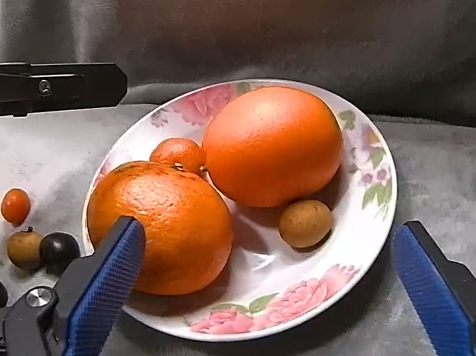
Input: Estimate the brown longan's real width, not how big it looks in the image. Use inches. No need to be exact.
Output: roughly 1 inch
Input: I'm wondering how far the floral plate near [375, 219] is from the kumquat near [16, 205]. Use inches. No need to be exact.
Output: roughly 10 inches
